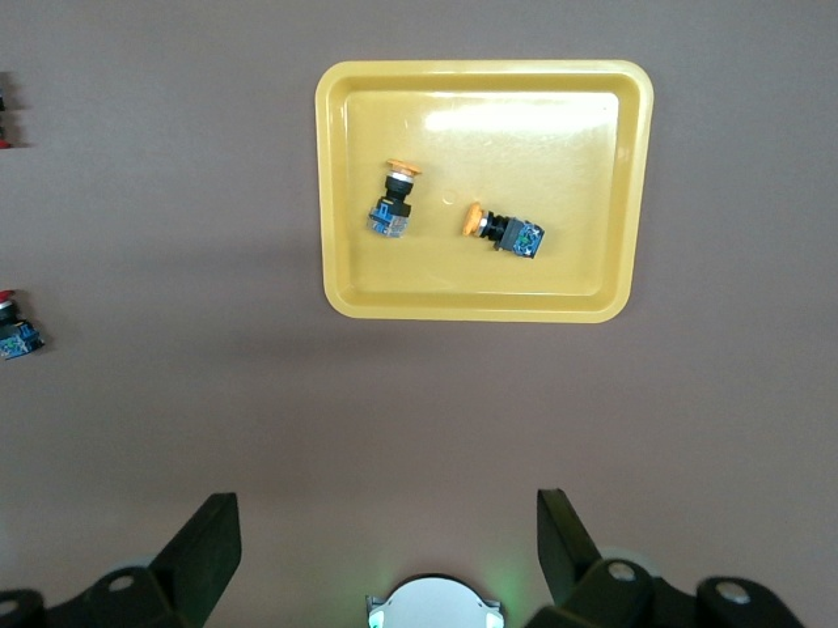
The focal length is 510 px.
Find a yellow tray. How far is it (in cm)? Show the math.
Position in the image: (563, 281)
Edges: (320, 191), (642, 191)
Size in pixels = 642 - 320 = 322 px
Actual size: about 32.8 cm
Distance = focal length * actual size / size in pixels = 510 * 32.8 / 322 = 52.0 cm
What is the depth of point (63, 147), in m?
0.559
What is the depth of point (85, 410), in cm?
65.2
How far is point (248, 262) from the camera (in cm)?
58.3
